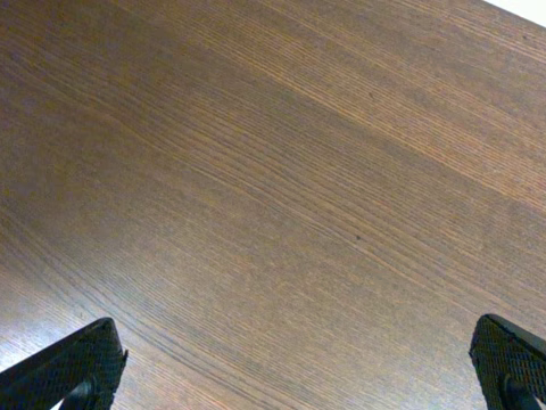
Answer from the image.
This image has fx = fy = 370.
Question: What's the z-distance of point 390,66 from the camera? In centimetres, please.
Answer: About 33.0 centimetres from the camera.

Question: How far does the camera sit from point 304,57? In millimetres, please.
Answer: Point 304,57 sits about 344 millimetres away.

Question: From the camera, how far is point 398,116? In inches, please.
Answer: Point 398,116 sits about 12.8 inches away.

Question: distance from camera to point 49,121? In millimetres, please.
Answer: About 385 millimetres.

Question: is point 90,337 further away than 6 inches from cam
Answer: no

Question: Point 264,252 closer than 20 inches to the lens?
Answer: yes

